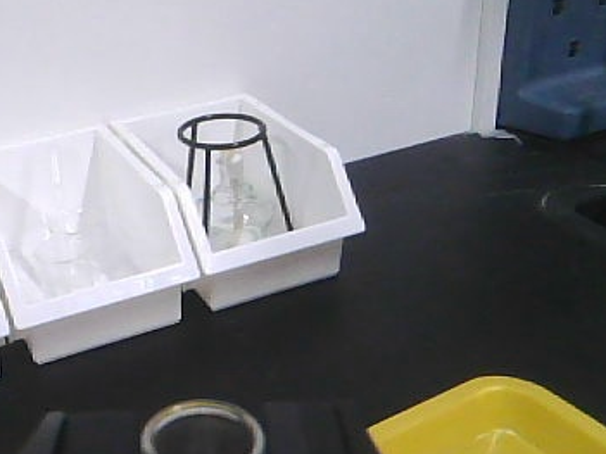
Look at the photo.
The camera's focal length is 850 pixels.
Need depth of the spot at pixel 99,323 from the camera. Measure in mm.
Estimated at 661mm.
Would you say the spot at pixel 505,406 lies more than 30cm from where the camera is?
Yep
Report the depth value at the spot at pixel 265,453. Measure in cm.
9.8cm, roughly.
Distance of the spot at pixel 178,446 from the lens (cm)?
I'd estimate 10.3cm.
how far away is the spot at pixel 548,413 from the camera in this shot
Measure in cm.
The camera is 57.3cm from the spot at pixel 548,413.
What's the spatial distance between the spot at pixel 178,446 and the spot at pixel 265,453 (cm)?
It's about 1.2cm.
